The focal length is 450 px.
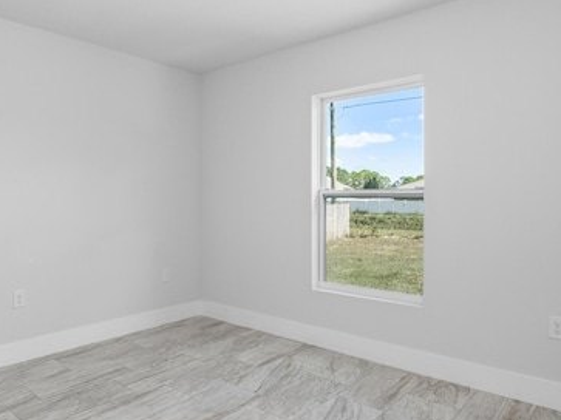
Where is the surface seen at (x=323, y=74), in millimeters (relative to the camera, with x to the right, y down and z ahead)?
(324, -1048, 3556)

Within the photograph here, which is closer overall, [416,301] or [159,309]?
[416,301]

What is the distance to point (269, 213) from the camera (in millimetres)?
3906

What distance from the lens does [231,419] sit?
2.37 metres

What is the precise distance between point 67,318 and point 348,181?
2.44 meters

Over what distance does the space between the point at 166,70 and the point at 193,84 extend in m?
0.35

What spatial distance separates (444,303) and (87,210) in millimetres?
2709

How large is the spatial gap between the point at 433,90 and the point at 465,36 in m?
0.36

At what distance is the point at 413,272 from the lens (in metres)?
3.29

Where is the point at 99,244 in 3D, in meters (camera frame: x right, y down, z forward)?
(-1.48, 0.28, 3.59)

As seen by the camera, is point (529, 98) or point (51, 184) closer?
point (529, 98)

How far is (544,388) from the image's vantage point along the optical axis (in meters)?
2.62

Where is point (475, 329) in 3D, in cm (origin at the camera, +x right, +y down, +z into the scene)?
(119, 74, 287)

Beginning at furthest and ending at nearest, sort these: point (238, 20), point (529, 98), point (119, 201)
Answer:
point (119, 201) → point (238, 20) → point (529, 98)

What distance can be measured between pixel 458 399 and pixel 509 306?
62 centimetres

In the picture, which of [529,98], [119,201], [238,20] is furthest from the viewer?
[119,201]

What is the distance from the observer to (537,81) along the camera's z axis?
2649 millimetres

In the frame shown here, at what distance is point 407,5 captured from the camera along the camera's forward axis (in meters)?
2.97

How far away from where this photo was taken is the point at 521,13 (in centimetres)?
269

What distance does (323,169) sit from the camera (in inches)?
148

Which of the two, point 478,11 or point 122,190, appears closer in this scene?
point 478,11

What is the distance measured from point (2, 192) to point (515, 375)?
3.47 m

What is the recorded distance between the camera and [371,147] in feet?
11.5
